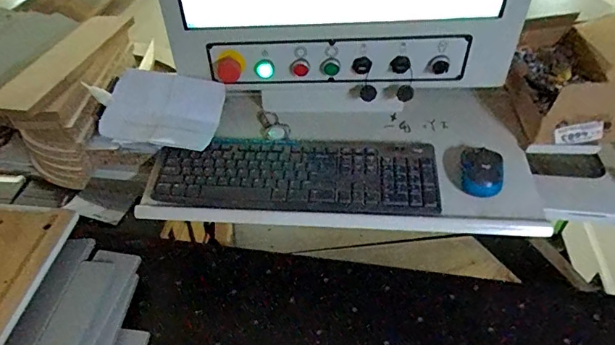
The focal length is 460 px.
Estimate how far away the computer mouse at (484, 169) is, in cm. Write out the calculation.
Edge pixels: (482, 147), (482, 197)
True size ≈ 7.6 cm
Size in the image = 197 − 147 = 50 px
Depth = focal length × true size ÷ size in the image = 460 × 7.6 ÷ 50 = 69.9 cm
